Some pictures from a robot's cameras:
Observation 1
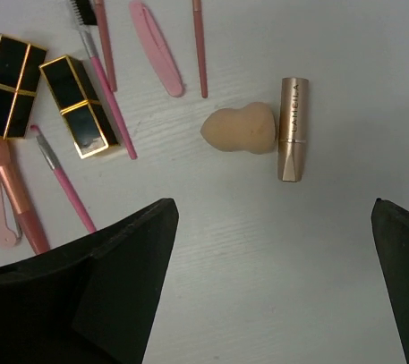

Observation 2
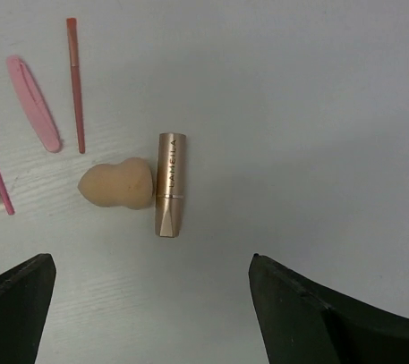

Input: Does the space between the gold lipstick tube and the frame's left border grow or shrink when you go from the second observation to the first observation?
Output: grow
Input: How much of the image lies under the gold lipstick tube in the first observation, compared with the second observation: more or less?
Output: more
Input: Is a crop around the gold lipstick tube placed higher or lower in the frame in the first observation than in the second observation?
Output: higher
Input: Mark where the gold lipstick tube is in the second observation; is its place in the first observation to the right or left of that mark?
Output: right
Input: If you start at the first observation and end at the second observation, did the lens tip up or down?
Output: up
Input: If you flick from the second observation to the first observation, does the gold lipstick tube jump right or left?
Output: right
